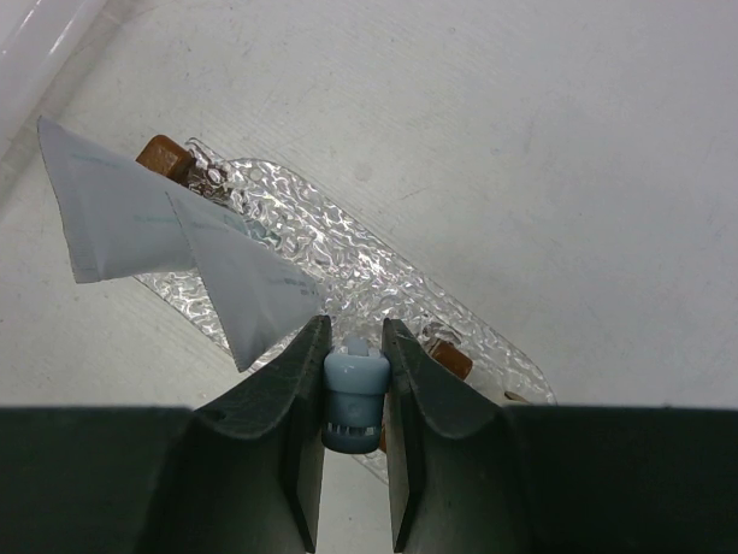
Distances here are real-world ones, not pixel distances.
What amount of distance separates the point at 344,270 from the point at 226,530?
0.249 m

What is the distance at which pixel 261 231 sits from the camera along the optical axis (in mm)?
305

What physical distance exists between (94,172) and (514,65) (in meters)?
0.264

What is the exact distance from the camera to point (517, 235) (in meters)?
0.302

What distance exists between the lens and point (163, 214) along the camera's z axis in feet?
0.558

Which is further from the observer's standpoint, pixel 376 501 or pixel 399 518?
pixel 376 501

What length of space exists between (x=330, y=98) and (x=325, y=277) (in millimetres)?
118

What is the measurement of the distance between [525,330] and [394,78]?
0.183m

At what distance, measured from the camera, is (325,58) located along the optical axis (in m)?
0.309

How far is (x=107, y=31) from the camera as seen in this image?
1.019ft

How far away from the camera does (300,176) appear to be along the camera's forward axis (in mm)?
307

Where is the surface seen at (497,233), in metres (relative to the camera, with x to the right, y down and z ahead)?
(0.082, -0.028, 0.302)

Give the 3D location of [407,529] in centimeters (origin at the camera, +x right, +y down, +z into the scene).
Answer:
(0.8, 5.2, 9.9)

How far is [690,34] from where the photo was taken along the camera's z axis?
0.303 m

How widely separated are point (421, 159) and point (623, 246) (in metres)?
0.139

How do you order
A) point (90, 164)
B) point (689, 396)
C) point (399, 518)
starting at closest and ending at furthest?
point (399, 518) < point (90, 164) < point (689, 396)

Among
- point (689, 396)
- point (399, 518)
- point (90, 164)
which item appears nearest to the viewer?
point (399, 518)

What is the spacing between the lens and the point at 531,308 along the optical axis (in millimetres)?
300

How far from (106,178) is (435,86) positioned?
22.3 cm

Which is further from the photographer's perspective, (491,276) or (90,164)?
(491,276)

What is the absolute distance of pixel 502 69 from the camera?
306 mm

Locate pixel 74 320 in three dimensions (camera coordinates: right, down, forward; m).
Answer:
(-0.194, 0.029, 0.308)
